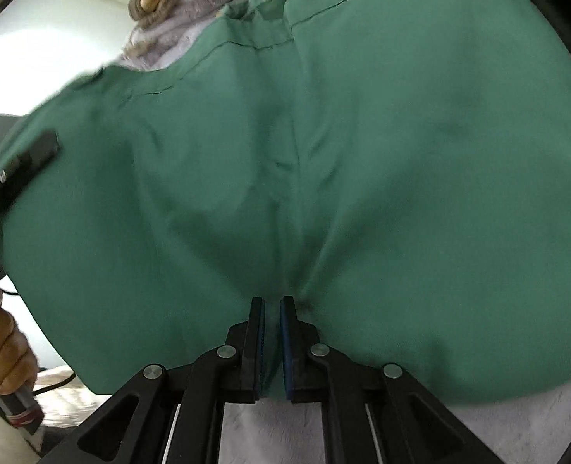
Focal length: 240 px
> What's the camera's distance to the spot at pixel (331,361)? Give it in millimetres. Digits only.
70
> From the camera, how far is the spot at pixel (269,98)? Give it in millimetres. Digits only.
137
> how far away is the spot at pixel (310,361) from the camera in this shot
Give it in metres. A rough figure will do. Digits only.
0.07
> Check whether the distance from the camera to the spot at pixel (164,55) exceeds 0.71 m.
no
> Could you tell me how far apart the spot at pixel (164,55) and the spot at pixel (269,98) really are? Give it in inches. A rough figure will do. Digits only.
15
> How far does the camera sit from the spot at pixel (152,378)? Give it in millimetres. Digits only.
58
